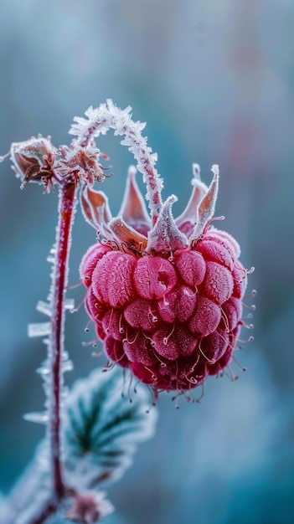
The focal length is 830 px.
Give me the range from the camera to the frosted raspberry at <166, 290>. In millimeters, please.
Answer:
Around 92 mm.
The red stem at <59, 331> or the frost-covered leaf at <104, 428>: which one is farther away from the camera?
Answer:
The frost-covered leaf.
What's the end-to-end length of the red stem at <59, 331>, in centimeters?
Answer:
Around 3.7 cm.
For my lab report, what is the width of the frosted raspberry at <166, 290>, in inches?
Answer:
Around 0.7 in.
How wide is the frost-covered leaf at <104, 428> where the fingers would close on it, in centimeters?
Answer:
Around 1.3 cm.
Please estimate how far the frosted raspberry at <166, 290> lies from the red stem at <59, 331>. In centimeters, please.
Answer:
Around 1.5 cm.
